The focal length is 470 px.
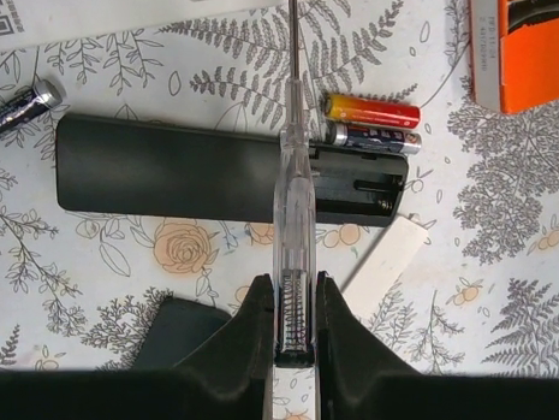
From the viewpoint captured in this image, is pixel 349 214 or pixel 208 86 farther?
pixel 349 214

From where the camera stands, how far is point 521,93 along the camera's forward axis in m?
0.198

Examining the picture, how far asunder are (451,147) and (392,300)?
0.091 meters

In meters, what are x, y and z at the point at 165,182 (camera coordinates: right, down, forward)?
(-0.046, -0.011, 0.194)

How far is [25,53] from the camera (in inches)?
6.93

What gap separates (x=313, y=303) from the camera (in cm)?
11.9

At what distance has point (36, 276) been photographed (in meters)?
0.212

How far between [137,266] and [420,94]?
0.152m

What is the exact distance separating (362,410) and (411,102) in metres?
0.193

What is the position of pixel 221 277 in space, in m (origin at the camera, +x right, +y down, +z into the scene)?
(-0.028, 0.033, 0.233)

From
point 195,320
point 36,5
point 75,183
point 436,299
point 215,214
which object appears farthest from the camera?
point 436,299

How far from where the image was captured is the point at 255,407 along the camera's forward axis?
7.0 centimetres

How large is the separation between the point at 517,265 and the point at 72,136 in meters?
0.246

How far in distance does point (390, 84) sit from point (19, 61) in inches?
5.80

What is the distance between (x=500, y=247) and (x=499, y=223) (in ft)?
0.055

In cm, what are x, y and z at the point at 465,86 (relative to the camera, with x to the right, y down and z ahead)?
(8.7, -5.8, 21.8)

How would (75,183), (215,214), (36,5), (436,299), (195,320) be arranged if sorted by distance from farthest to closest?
(436,299)
(195,320)
(215,214)
(75,183)
(36,5)

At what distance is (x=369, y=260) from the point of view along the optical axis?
0.802ft

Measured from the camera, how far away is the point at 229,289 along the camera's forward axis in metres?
0.237

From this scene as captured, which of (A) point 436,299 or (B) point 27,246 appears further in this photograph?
(A) point 436,299

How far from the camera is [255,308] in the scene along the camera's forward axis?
0.111 m

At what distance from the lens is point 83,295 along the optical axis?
0.221m

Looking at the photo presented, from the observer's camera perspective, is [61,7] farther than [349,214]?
No
